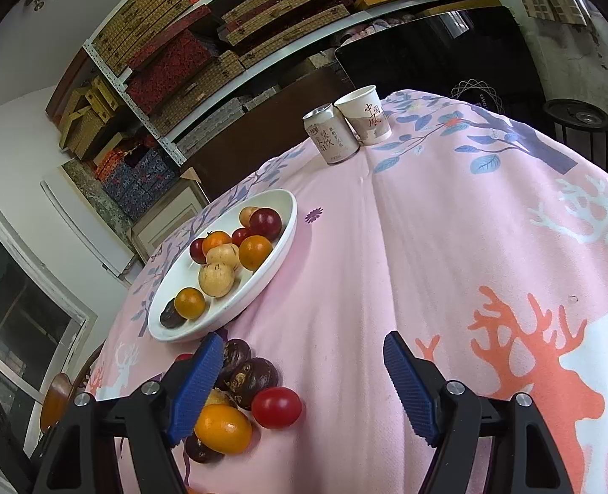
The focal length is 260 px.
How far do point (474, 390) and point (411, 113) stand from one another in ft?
1.39

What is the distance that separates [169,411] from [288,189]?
40.5 cm

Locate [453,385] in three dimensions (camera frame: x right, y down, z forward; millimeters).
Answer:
(49, 44, 66)

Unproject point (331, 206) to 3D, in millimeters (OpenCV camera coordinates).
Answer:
(33, -49, 313)

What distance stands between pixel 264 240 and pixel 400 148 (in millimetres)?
217

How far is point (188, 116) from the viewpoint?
3.510 ft

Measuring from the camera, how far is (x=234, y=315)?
0.24 metres

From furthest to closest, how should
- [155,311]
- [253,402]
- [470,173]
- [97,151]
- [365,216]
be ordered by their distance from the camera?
[97,151] → [155,311] → [365,216] → [470,173] → [253,402]

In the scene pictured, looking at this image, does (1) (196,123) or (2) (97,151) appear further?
(2) (97,151)

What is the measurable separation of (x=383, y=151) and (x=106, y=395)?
1.912 ft

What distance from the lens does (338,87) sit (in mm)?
977

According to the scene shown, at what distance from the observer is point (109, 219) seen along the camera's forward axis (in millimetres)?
1334

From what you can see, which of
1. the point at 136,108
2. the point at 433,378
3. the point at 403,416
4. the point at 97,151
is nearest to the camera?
the point at 433,378

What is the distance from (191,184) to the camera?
1208mm

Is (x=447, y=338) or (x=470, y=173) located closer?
(x=447, y=338)

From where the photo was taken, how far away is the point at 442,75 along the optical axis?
31.97 inches

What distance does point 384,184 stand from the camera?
0.28 metres

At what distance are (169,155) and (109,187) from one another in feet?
1.90

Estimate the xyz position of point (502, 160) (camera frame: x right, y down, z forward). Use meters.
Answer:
(0.186, -0.087, 0.184)

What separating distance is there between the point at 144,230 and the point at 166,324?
1.35 m

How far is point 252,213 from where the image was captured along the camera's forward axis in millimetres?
311

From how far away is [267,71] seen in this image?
108.1 centimetres

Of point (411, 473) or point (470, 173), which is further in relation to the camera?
point (470, 173)
